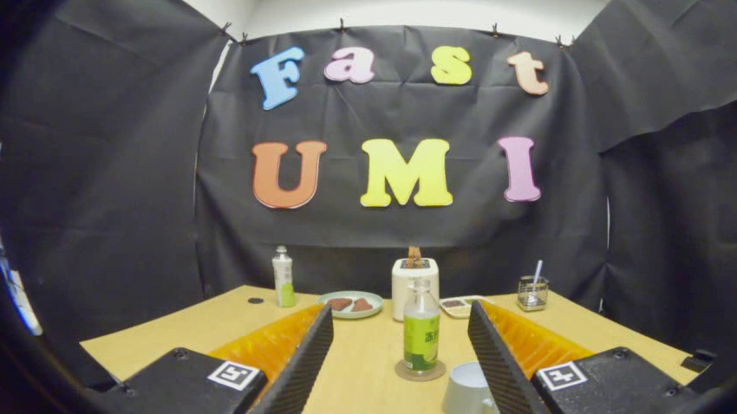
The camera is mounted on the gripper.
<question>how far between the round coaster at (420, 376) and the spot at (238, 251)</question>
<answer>86.8 cm.</answer>
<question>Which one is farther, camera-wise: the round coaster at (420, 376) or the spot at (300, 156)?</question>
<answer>The spot at (300, 156).</answer>
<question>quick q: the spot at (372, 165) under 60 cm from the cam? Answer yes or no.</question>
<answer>No.</answer>
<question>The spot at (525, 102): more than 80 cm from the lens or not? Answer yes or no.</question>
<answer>Yes.</answer>
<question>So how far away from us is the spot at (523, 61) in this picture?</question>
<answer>100.4 cm.</answer>
